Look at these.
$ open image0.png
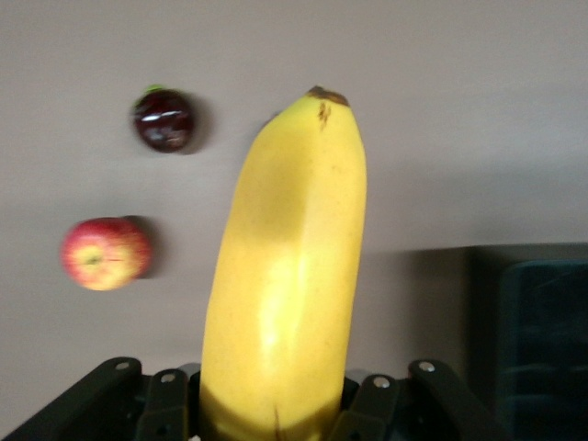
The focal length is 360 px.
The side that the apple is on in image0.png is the left.
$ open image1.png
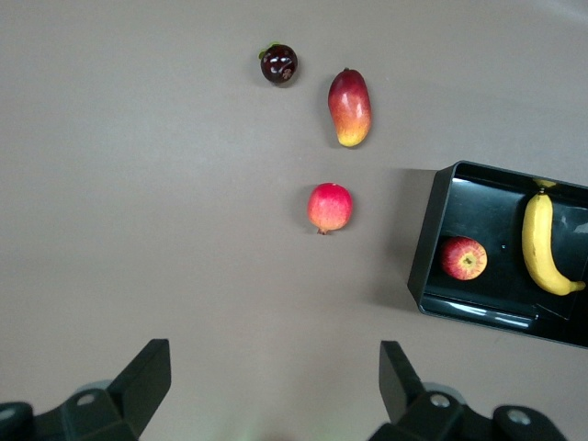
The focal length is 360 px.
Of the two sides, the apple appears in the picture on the right.
